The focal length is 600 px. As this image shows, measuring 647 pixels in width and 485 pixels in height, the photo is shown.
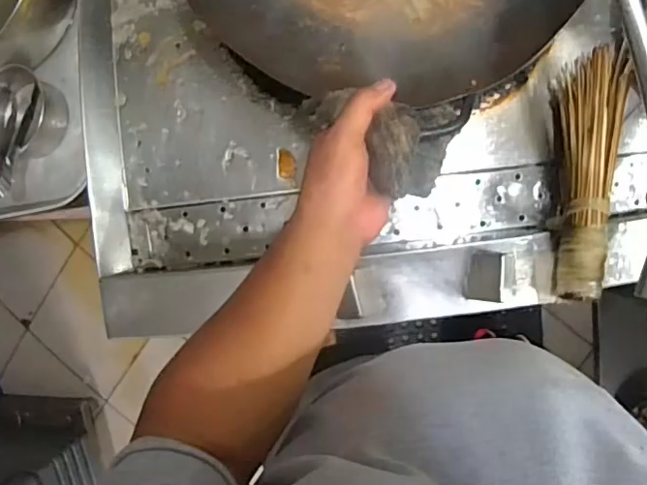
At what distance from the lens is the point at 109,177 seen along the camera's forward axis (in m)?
0.69

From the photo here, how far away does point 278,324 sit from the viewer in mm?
423

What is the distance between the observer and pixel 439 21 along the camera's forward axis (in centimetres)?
56.3

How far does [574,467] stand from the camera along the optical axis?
0.916 feet

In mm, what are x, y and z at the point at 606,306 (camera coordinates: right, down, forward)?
(488, 120, 950)

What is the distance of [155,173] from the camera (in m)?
0.71

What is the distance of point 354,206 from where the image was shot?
0.46 meters

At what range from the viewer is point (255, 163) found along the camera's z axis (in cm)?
69.8

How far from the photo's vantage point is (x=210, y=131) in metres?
0.69

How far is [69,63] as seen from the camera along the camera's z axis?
0.74 metres

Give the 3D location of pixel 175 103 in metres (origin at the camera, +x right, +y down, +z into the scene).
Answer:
(-0.181, -0.167, 0.695)

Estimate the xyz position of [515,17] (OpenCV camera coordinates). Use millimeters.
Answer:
(169, -198, 482)
